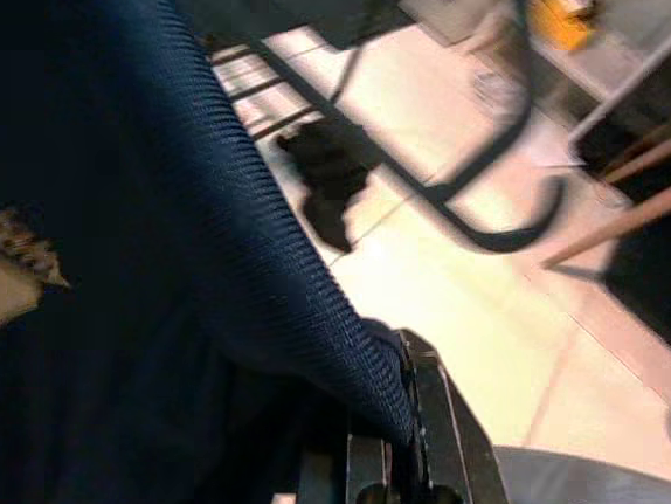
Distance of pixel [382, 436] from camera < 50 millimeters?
no
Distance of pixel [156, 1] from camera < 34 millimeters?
no
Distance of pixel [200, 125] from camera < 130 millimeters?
yes
